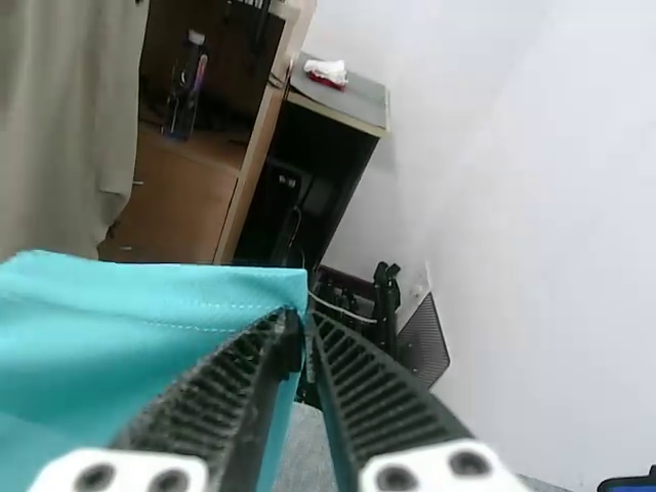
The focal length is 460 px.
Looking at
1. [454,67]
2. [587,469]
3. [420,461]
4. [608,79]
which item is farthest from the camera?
[454,67]

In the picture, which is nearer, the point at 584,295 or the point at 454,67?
the point at 584,295

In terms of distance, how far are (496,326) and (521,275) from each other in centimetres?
11.6

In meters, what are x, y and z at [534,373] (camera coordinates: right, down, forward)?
(0.371, 0.233, 0.812)

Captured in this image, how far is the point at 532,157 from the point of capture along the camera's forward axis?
1.043m

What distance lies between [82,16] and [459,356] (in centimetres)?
93.7

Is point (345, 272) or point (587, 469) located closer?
point (587, 469)

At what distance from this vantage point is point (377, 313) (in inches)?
55.02

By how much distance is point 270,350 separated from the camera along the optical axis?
0.114 m

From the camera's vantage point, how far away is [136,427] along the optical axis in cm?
8.4

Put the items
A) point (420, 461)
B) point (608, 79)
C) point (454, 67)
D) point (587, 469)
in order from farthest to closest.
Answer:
point (454, 67)
point (608, 79)
point (587, 469)
point (420, 461)

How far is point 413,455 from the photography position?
78 mm

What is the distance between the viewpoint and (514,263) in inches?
38.65

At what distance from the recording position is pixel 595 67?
37.01 inches

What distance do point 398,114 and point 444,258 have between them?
17.35 inches

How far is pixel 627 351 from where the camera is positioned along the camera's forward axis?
654 millimetres

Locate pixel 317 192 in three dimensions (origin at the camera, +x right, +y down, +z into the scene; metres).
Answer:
(-0.011, -0.132, 1.299)

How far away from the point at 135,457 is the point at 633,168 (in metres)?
0.885

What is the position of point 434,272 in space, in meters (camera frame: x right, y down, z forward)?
(0.320, 0.093, 1.317)

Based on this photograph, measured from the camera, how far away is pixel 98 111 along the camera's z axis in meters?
0.623

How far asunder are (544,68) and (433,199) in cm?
45.7

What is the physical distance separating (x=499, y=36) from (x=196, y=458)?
4.431 ft
